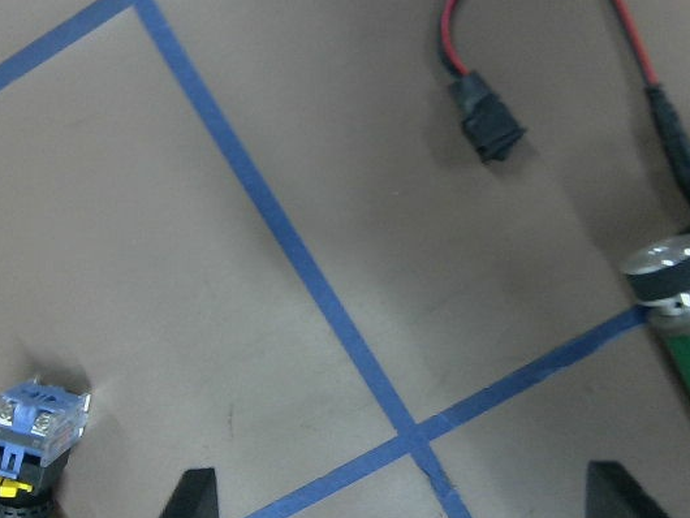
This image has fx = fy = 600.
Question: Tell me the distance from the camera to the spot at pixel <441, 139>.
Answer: Approximately 10.7 inches

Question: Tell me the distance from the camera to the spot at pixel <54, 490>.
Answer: Approximately 11.7 inches

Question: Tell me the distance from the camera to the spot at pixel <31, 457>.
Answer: Approximately 10.5 inches

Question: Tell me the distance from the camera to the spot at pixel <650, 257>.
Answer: Approximately 8.5 inches

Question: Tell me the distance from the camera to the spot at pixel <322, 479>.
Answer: Approximately 11.3 inches

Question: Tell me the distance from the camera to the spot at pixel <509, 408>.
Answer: Approximately 11.0 inches

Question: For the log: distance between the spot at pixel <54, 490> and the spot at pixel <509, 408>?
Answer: Approximately 8.9 inches

